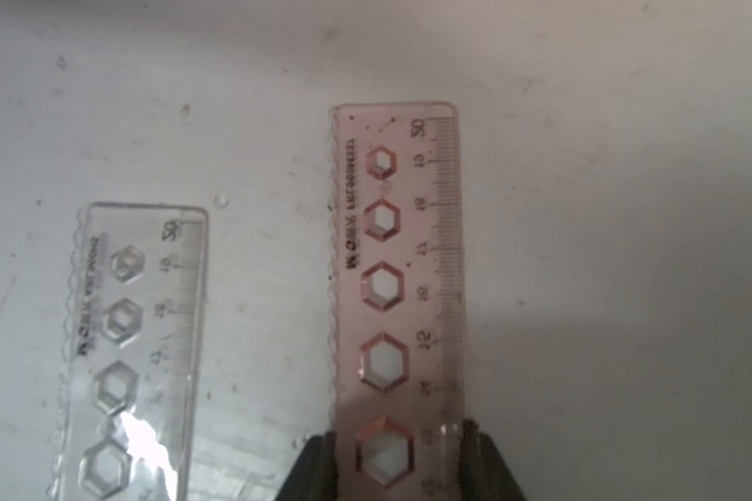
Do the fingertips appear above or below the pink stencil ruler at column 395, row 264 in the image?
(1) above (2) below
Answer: (2) below
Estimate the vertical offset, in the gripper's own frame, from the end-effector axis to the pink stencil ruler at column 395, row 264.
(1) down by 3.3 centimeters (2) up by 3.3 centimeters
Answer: (2) up by 3.3 centimeters
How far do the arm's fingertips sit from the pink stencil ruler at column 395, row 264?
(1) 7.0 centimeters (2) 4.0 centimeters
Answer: (2) 4.0 centimeters
